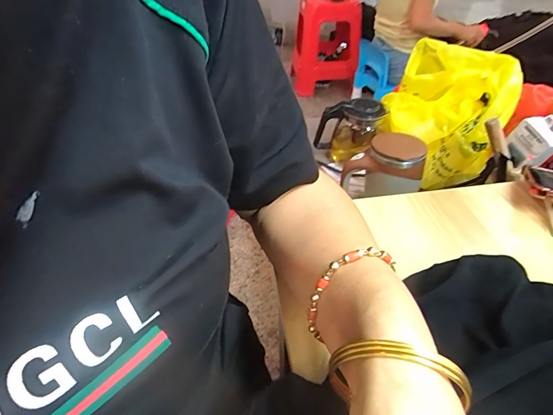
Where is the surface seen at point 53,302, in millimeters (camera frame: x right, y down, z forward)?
(-90, 39, 152)

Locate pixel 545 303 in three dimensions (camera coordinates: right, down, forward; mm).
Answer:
(213, 76, 276)

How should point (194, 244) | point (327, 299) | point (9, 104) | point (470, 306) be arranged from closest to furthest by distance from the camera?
point (9, 104)
point (194, 244)
point (327, 299)
point (470, 306)

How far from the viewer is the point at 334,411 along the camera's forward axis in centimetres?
19.4

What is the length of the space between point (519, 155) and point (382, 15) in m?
1.39

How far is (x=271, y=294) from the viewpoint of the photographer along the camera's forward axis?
0.33 meters

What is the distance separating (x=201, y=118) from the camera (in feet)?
0.62

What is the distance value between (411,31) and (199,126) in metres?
1.58

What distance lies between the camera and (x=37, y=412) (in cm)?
14.5

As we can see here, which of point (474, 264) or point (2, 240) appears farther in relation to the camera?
point (474, 264)

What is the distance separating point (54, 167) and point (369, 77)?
1.84m

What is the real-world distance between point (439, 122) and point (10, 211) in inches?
25.73

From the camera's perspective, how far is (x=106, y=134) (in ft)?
0.48

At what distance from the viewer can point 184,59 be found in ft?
0.57

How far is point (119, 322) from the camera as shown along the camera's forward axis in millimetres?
156

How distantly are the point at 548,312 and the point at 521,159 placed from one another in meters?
0.35

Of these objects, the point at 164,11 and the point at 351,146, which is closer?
the point at 164,11

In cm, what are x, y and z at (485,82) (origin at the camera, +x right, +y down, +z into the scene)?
(35.0, -20.9, 58.7)

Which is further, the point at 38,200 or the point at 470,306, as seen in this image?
the point at 470,306

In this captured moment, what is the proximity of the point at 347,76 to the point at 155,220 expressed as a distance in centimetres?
215.8

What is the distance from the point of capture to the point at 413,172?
56.0cm

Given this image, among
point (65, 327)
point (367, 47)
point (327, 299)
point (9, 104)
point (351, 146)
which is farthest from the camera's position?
point (367, 47)

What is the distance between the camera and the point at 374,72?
5.722 ft
